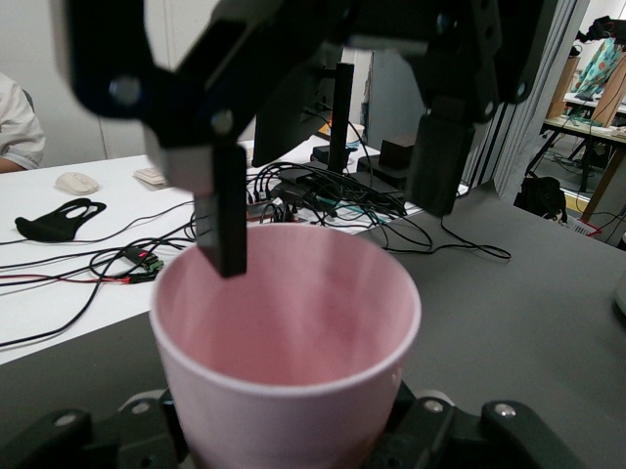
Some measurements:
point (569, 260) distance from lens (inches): 33.2
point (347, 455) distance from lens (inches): 3.7
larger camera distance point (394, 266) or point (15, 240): point (15, 240)
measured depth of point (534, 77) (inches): 6.3
